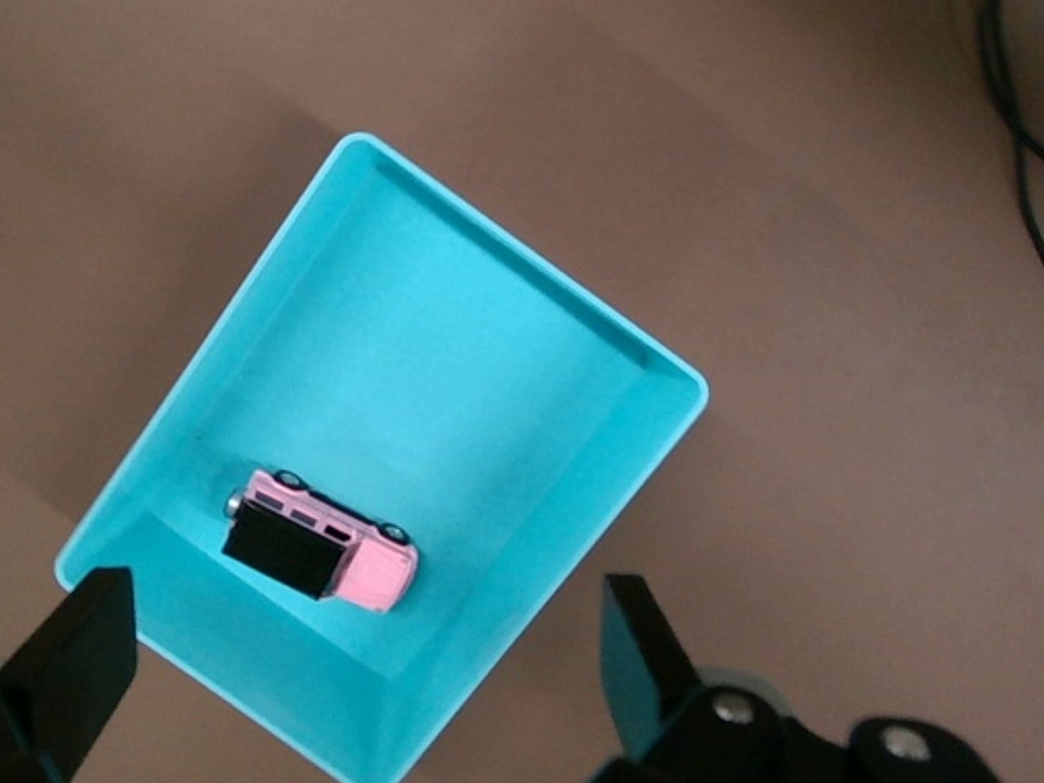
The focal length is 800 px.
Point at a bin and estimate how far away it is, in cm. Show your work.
Pixel: (587, 485)
Endpoints: (200, 348), (550, 595)
Size in pixels = sqrt((550 - 200)^2 + (595 - 348)^2) = 428 px
Physical size ≈ 24.2 cm
Distance from the camera = focal length * physical size / size in pixels = 800 * 24.2 / 428 = 45.2 cm
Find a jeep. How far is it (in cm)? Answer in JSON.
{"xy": [326, 545], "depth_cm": 50.5}
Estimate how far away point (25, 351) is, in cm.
55.5
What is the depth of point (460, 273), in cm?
52.6
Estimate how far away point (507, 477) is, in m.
0.542
